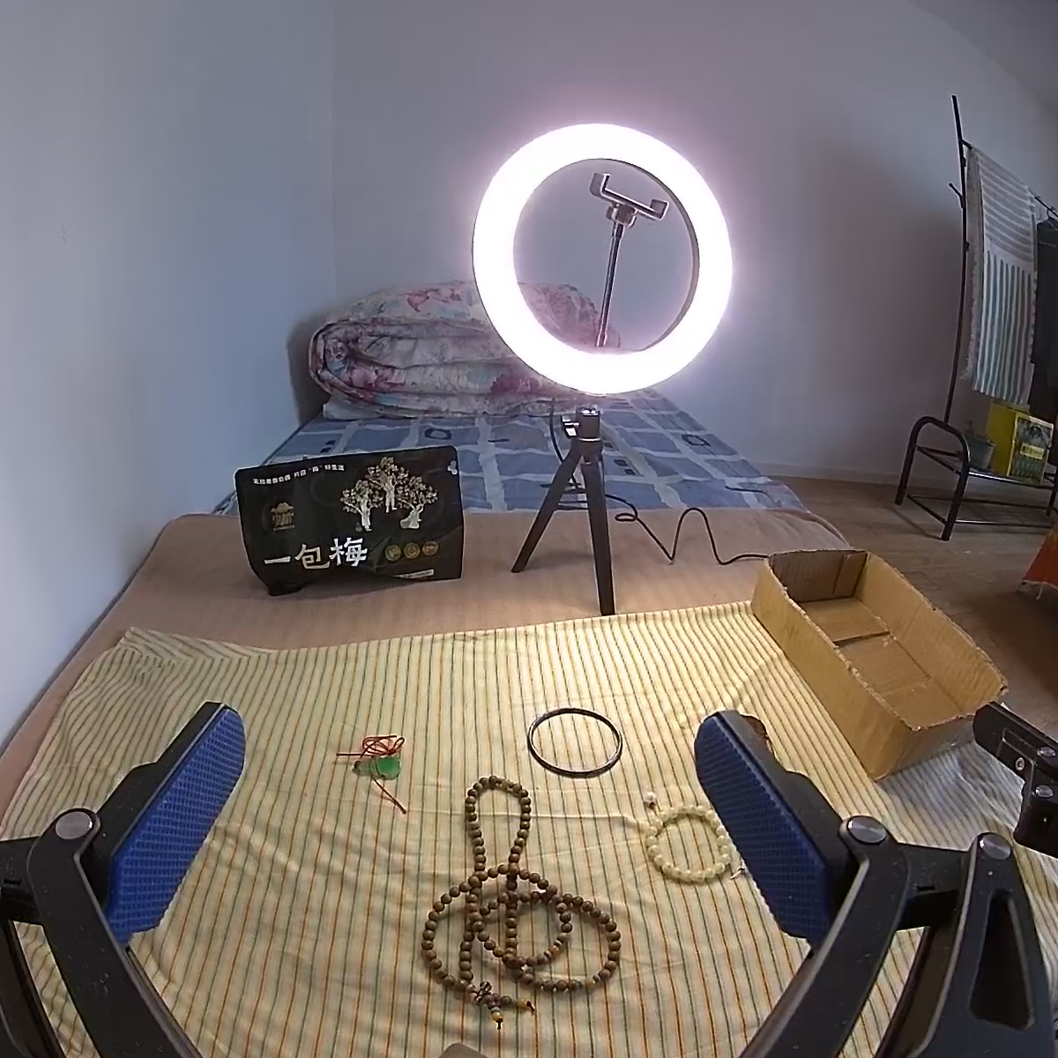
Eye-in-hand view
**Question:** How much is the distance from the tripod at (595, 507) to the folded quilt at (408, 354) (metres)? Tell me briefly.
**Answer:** approx 0.838 metres

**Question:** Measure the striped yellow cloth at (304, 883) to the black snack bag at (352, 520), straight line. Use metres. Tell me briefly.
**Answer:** Best guess: 0.359 metres.

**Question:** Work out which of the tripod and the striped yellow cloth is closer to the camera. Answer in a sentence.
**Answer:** The striped yellow cloth is the nearer one.

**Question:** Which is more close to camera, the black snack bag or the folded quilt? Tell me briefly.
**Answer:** Going with the black snack bag.

